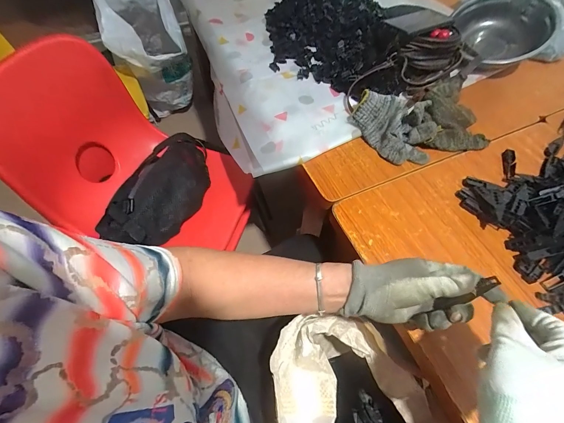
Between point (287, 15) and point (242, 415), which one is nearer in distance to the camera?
point (242, 415)

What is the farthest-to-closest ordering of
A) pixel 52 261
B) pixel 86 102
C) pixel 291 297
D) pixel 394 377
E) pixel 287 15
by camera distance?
1. pixel 287 15
2. pixel 86 102
3. pixel 394 377
4. pixel 291 297
5. pixel 52 261

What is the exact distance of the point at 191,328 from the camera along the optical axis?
0.425 m

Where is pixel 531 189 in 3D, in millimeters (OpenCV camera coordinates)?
(405, -35, 465)

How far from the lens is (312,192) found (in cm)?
95.8

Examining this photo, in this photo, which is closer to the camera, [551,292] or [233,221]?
[551,292]

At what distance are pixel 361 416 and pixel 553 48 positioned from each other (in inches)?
34.95

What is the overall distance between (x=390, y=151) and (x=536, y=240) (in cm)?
24.6

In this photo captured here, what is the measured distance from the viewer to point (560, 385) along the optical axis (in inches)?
8.59

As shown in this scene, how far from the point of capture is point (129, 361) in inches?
8.89

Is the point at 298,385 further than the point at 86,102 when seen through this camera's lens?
No

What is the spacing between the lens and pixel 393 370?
426mm

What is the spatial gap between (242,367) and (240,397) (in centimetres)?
5.2

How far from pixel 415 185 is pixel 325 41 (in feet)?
1.441

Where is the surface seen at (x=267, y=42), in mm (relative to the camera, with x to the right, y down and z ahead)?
(-35, -410, 696)

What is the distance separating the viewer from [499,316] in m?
0.272

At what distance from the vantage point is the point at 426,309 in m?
0.346

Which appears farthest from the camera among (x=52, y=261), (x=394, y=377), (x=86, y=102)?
(x=86, y=102)

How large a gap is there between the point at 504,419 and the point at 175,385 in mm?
262

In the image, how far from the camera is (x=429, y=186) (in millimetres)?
486

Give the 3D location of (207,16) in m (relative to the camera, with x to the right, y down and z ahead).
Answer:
(-0.198, -0.520, 0.766)

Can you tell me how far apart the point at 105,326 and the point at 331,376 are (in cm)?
34.7

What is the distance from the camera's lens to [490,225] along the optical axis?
1.478 feet
